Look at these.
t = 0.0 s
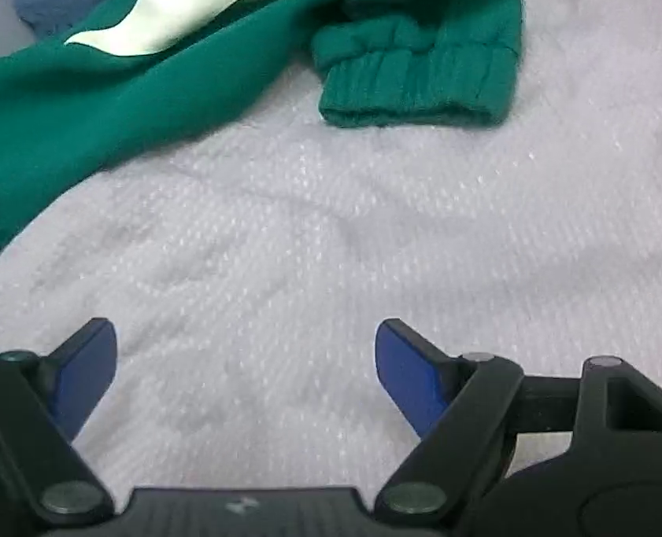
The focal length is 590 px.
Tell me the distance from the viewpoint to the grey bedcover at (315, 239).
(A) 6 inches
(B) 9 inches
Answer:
B
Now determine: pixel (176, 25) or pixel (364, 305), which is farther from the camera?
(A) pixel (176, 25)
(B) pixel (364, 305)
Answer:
A
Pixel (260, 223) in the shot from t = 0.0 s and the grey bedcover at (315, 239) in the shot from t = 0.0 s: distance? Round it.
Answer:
1 inch
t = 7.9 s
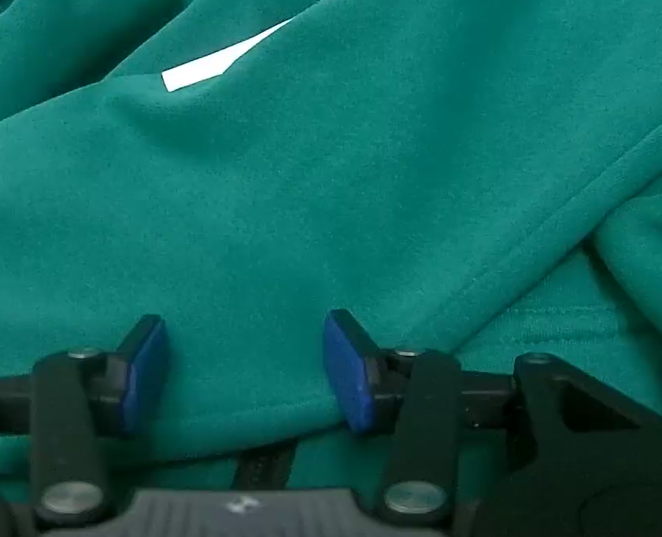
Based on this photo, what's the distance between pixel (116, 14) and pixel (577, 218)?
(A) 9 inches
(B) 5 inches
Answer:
A
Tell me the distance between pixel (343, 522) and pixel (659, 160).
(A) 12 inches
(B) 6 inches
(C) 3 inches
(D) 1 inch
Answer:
B
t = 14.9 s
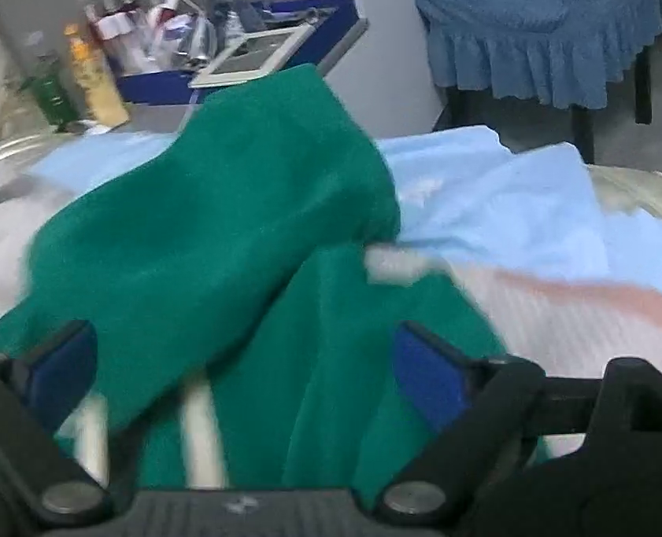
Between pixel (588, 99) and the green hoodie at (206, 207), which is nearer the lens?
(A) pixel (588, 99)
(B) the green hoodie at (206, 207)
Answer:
B
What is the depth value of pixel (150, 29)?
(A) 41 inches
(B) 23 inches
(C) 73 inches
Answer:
A
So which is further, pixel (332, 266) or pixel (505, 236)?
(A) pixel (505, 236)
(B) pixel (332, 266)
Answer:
A
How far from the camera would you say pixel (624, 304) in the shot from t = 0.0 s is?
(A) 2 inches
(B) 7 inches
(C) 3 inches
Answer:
B
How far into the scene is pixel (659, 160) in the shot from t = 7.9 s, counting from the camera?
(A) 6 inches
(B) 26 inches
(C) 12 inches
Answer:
A
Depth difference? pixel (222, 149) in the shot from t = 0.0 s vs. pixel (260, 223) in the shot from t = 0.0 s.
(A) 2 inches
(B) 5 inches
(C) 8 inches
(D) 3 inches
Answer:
A
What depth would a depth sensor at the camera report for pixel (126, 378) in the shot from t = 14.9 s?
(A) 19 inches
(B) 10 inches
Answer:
B
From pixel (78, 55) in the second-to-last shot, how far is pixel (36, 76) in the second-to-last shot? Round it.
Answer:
1 inch
